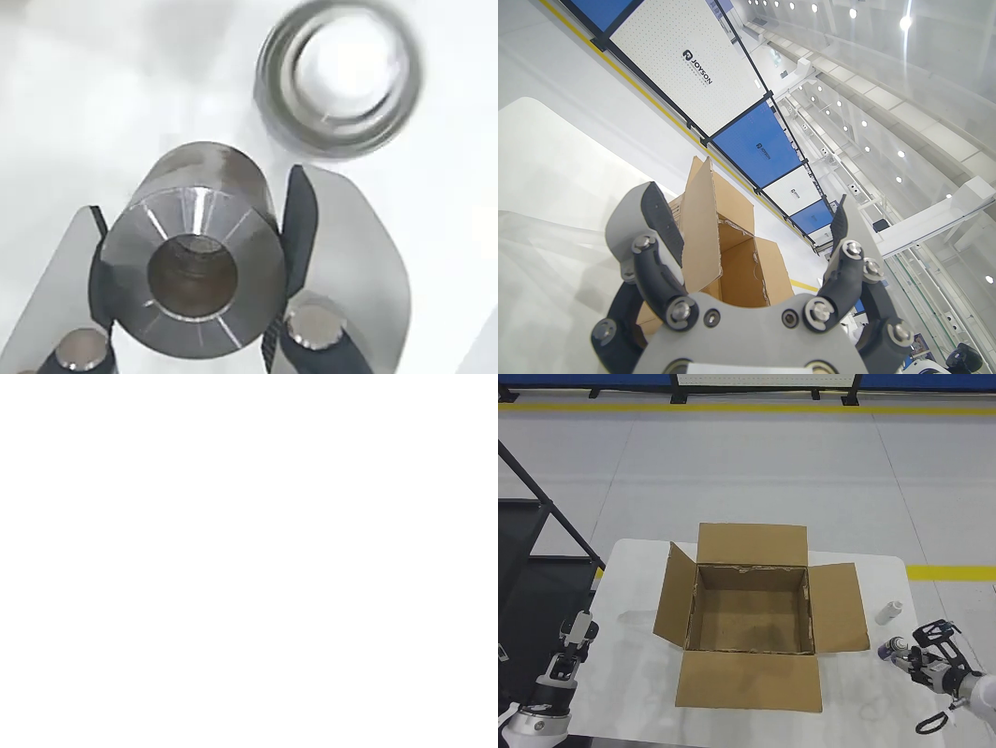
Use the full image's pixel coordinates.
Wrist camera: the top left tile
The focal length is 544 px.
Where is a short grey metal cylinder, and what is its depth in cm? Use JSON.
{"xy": [192, 269], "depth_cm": 10.4}
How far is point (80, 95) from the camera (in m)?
0.24
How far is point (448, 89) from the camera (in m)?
0.22
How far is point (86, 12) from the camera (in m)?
0.24
